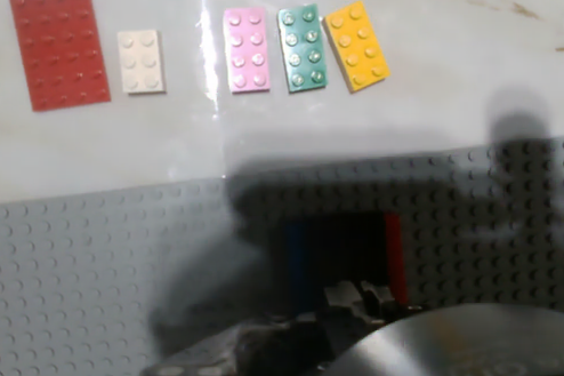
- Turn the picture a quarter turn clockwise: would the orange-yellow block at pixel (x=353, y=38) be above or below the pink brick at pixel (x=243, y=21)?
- Below
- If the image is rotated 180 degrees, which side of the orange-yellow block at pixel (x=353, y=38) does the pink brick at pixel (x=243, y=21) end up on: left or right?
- Right
